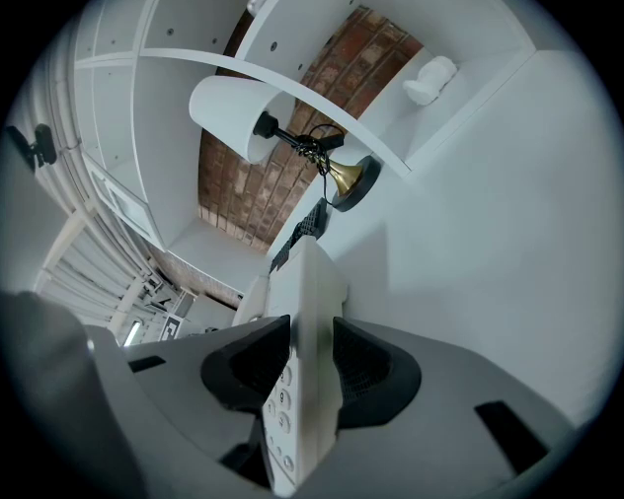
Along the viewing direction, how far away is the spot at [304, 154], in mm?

263

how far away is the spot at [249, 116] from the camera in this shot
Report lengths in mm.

173

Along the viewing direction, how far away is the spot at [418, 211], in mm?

130

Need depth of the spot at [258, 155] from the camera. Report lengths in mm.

272

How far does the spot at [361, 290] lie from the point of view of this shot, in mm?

155

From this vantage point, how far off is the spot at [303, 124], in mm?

370

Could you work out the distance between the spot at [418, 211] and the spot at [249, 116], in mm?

264

